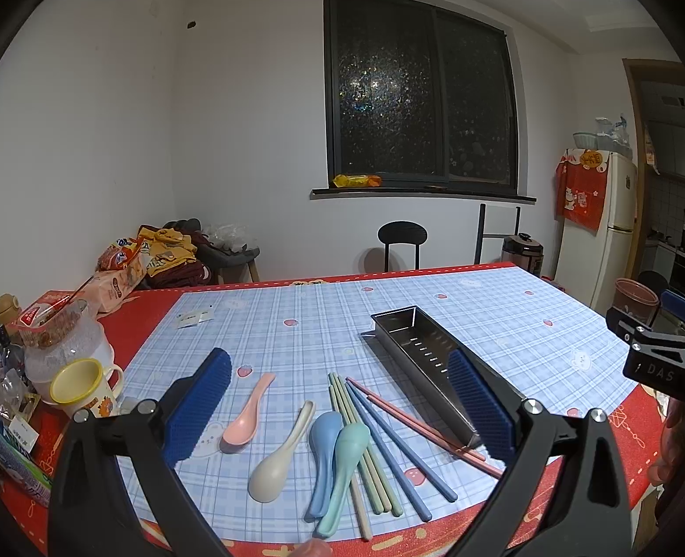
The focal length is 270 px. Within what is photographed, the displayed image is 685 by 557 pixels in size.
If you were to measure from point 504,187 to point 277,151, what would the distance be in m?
1.535

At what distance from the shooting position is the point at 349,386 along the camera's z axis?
14.10 inches

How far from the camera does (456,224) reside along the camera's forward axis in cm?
152.4

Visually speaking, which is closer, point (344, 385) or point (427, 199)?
point (344, 385)

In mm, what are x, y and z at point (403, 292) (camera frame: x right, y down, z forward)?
(147, 34, 640)

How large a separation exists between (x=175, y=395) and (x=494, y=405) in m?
0.101

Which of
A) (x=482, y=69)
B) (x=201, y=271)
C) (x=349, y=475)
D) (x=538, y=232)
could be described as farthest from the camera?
(x=538, y=232)

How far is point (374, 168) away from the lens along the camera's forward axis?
144.0cm

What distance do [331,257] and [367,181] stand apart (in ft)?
1.474

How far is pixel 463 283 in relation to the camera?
0.685 meters

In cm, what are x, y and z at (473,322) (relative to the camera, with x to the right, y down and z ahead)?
(26.6, 9.0, 49.7)

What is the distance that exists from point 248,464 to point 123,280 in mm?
685

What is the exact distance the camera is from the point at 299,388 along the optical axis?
357 mm

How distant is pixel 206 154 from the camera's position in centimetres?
115.2

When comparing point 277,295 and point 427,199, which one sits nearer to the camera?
point 277,295

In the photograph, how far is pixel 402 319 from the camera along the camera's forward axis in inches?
19.18

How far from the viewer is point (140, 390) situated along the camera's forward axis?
0.312 m
